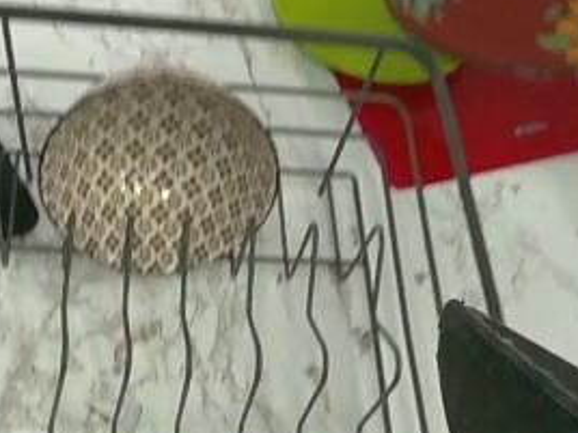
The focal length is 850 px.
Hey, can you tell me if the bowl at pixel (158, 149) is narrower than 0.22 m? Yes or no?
Yes
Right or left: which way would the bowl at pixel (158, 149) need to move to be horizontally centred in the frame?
right
